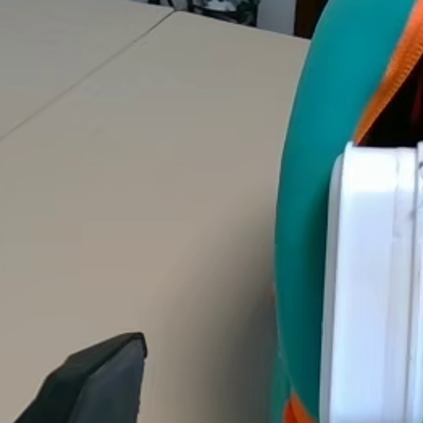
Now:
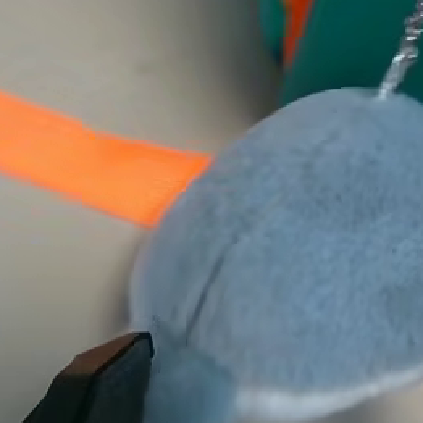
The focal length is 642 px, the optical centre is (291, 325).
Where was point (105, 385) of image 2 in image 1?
on the gripper
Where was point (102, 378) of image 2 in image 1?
on the gripper
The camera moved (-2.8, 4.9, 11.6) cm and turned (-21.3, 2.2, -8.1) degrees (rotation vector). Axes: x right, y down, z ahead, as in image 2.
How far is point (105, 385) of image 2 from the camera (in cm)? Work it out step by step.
Match in image 1: it moves with the camera, so can't triangulate
Depth by eye ≈ 9.9 cm
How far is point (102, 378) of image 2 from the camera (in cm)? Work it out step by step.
Match in image 1: it moves with the camera, so can't triangulate
Depth by eye ≈ 9.9 cm
